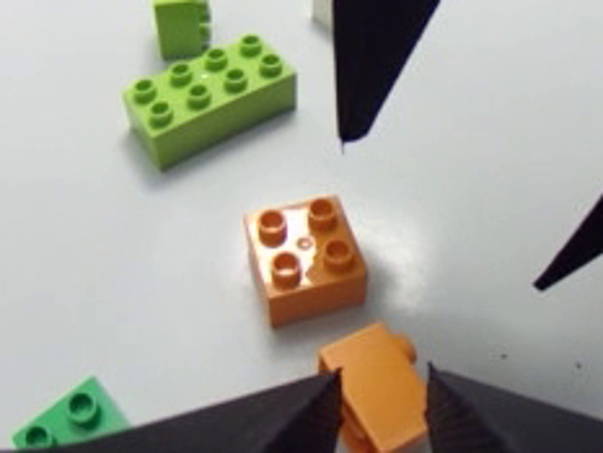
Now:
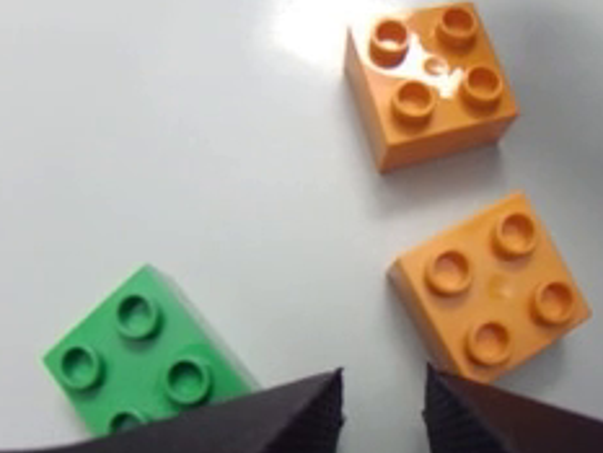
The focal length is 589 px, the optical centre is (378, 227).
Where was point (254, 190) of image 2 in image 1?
[178, 338]
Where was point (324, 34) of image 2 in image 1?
[235, 228]
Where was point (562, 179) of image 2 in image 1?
[419, 327]
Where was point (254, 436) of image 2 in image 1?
on the gripper
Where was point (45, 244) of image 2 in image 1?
[21, 369]
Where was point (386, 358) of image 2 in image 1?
out of view
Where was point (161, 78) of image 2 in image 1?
[115, 257]
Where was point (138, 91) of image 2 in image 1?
[98, 265]
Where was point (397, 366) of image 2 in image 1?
out of view
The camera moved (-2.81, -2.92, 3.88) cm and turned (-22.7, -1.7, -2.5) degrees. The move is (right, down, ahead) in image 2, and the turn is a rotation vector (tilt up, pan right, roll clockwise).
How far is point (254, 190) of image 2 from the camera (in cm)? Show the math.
Match in image 1: (178, 338)
Lens distortion: too large to triangulate
Depth by eye ≈ 13.6 cm
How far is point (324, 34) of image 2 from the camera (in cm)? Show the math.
Match in image 1: (235, 228)
Lens distortion: too large to triangulate
Depth by eye ≈ 14.7 cm
